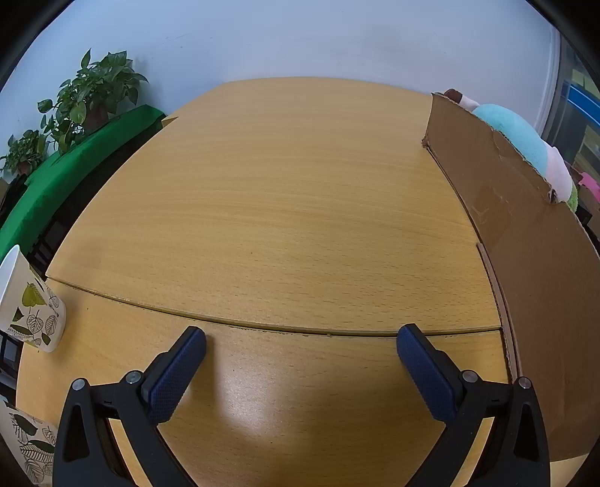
depth from camera for the spot at column 352, row 261
Answer in inches. Tell me briefly.
Around 5.7 inches.
how far away is the spot at column 220, row 73 from the spot at column 424, row 359
Answer in inches. Tell me briefly.
Close to 35.8 inches.
From the camera, how far is the spot at column 220, row 73 (inches)? Answer in a sentence.
That's 22.5 inches.
From the camera's point of view, which is nearer: the spot at column 173, row 356 or the spot at column 316, row 393? Reply in plain English.
The spot at column 173, row 356, by the look of it.
Work out how far the spot at column 302, row 379 is from the camera's viewpoint. Answer in inches. Answer in a sentence.
I'd estimate 4.1 inches.
how far is it the spot at column 173, row 356 to the spot at column 352, row 261
Answer in inches. Answer in a sentence.
I'd say 4.5 inches.
How far does the camera sit from the spot at column 155, row 266 (inches)? Tell me briefly.
Roughly 5.6 inches.
